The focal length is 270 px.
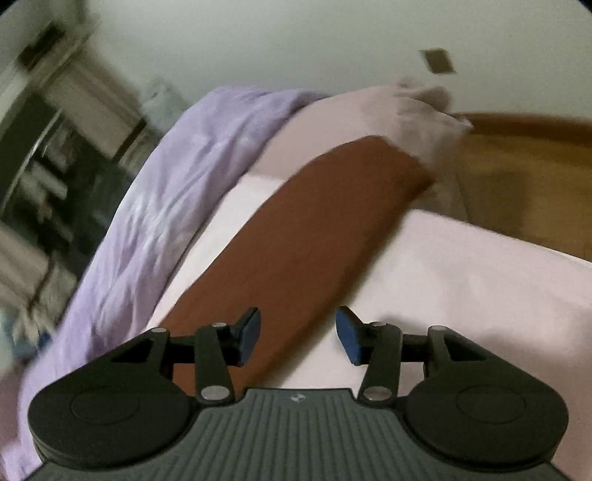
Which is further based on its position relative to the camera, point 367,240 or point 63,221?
point 63,221

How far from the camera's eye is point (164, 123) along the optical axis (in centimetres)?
199.9

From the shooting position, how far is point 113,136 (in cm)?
187.7

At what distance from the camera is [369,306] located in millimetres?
190

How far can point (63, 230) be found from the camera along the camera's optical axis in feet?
8.106

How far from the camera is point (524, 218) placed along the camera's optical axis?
2.080ft

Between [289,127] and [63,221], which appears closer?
[289,127]

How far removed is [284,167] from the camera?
1.282ft

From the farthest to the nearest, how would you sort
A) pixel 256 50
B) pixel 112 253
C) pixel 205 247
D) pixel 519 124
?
pixel 256 50, pixel 519 124, pixel 112 253, pixel 205 247

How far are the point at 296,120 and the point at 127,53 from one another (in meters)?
2.167

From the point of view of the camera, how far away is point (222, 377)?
0.207ft

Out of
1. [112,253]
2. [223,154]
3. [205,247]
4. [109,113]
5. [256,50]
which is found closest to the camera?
[205,247]

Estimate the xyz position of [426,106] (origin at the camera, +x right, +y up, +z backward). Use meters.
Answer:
(0.202, 0.220, -0.360)

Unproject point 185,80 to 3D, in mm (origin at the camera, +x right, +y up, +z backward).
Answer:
(-802, 1188, -1600)

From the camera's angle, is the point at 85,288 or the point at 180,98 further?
the point at 180,98

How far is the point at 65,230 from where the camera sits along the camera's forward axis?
8.180 ft

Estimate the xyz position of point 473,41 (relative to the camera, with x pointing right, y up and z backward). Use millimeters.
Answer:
(531, 619, -528)

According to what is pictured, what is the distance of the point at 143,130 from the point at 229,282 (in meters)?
2.422

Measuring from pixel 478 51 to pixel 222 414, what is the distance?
991 mm

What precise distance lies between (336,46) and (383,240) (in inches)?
39.13

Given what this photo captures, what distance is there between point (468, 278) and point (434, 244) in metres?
0.038

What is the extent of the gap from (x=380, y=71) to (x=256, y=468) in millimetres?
1138

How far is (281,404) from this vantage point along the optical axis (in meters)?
0.053
